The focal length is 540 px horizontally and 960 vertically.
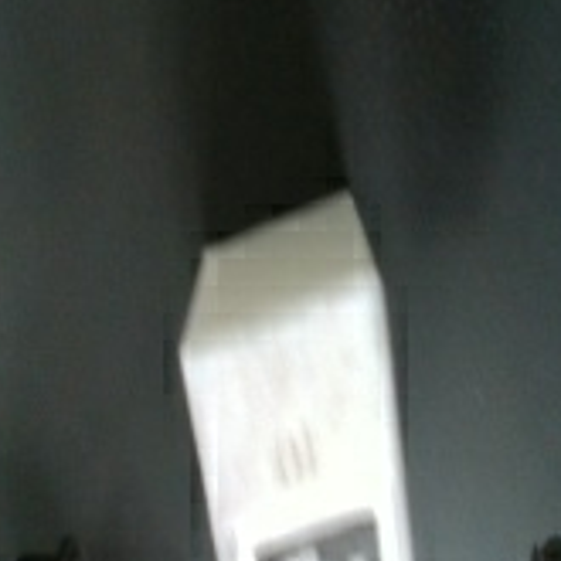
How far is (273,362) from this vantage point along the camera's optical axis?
80 millimetres

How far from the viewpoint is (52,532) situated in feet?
0.391

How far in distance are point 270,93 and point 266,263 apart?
2.2 cm

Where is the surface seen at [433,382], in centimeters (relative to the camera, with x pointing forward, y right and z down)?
(11.4, 3.3, 1.2)

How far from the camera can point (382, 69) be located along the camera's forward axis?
104mm

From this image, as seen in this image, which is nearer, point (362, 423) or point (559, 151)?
point (362, 423)

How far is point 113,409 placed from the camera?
115 millimetres

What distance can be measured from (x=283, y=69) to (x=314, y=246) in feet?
0.076

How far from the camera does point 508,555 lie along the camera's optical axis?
12.1 cm

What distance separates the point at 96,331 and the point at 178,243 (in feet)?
0.067

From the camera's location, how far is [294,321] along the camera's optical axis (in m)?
0.079

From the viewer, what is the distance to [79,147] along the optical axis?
106 mm

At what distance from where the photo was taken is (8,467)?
0.116 metres

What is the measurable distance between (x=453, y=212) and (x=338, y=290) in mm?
41

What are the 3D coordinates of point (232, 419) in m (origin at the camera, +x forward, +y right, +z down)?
(0.081, -0.007, 0.012)

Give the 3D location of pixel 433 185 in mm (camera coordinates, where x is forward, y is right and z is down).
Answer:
(108, 30, -11)

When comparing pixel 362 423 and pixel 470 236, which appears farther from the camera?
pixel 470 236

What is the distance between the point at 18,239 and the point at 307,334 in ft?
0.212

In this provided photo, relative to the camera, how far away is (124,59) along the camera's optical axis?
10.3 centimetres

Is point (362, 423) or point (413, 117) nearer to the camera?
point (362, 423)
